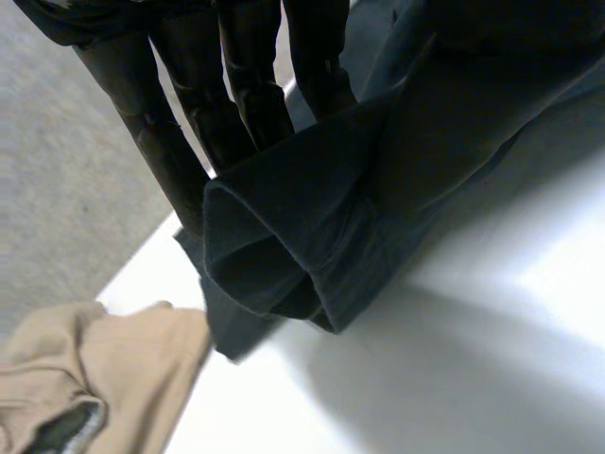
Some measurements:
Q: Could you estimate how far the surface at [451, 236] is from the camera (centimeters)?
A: 20.9 centimetres.
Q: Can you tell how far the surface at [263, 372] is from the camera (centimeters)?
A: 22.3 centimetres.
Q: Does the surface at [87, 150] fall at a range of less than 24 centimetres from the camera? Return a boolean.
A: False
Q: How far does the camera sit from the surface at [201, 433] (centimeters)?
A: 22.0 centimetres.
